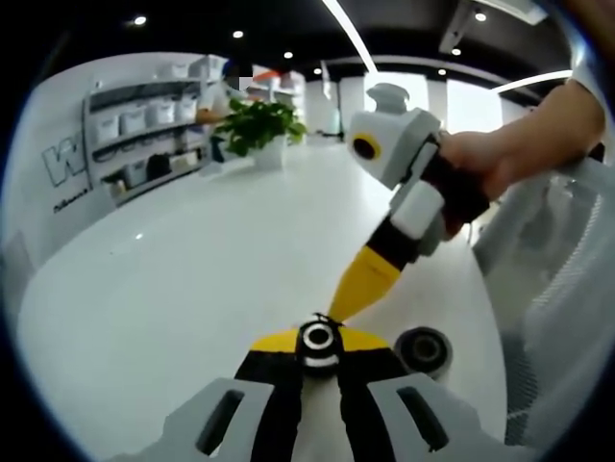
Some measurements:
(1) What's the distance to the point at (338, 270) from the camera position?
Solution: ~207 mm
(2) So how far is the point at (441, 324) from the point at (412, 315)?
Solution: ~28 mm
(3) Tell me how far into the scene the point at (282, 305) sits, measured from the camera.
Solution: ~170 mm
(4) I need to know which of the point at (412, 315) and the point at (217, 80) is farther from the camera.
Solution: the point at (217, 80)
